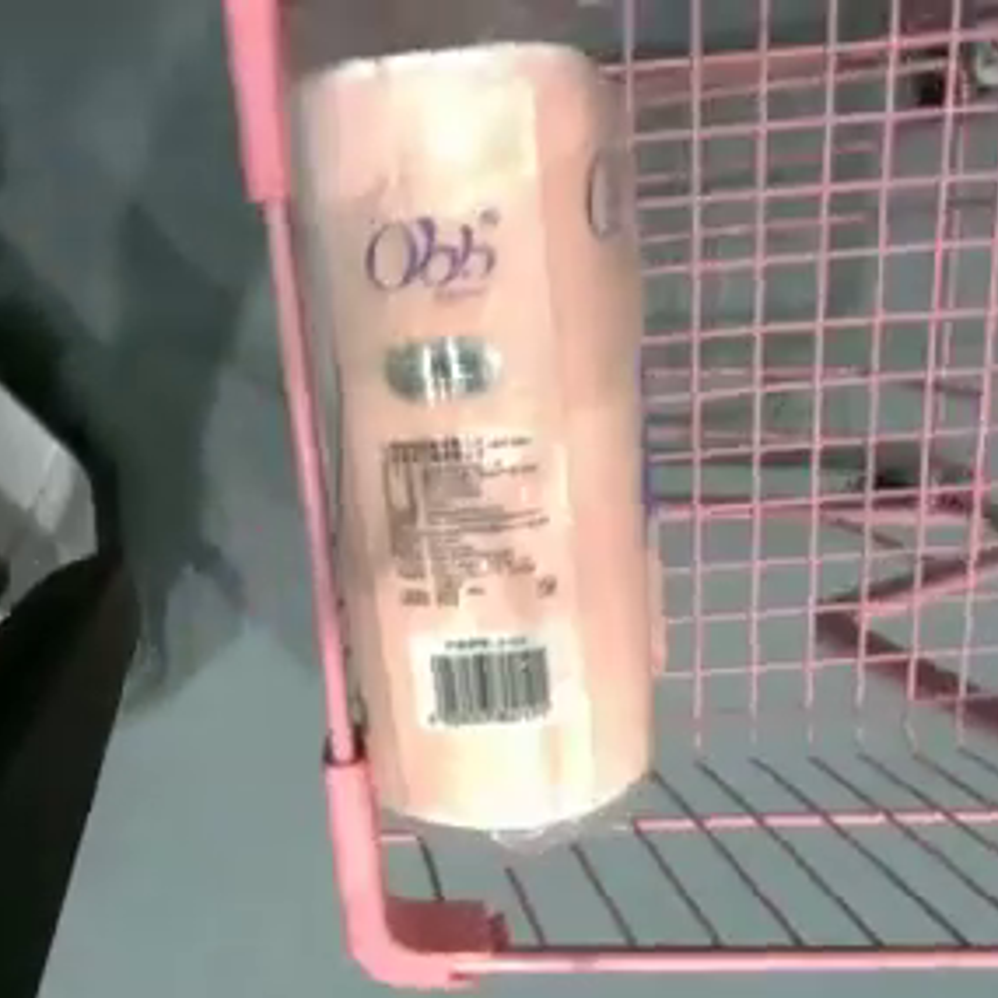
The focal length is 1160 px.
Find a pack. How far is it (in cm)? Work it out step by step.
Location: (453, 421)
Edge pixels: (342, 453), (638, 424)
Size in pixels = sqrt((638 - 342)**2 + (453 - 424)**2) = 297 px
Physical size ~ 7.4 cm
Distance = focal length * physical size / size in pixels = 1160 * 7.4 / 297 = 28.9 cm
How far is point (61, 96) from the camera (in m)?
0.788
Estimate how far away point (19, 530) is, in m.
0.775
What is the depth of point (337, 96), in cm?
26.2
